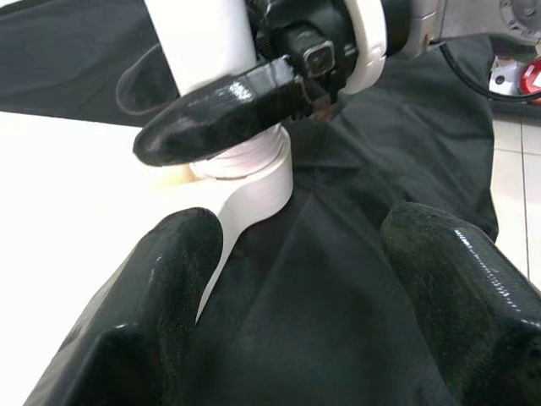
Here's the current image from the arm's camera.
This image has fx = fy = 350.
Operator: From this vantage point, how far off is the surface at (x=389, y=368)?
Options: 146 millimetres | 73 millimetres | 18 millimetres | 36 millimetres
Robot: 146 millimetres
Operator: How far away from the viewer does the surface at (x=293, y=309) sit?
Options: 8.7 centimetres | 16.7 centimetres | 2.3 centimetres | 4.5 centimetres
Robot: 16.7 centimetres
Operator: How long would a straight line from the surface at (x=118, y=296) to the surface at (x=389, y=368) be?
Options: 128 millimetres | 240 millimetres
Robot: 128 millimetres
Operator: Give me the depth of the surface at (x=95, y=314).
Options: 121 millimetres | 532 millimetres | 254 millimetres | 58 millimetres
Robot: 58 millimetres
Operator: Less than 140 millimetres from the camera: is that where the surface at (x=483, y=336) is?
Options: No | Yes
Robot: Yes
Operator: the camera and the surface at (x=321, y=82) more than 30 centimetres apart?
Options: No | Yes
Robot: No
